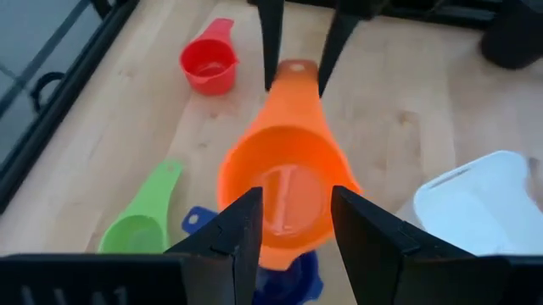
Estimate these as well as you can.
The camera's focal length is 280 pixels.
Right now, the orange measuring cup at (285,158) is 8.7 centimeters from the gripper tips.
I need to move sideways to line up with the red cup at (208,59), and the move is 10.7 centimeters to the left.
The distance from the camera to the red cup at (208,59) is 39.8 centimeters.
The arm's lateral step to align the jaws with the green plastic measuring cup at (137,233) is 16.0 centimeters to the left.
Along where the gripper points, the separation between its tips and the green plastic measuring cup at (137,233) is 15.4 centimeters.
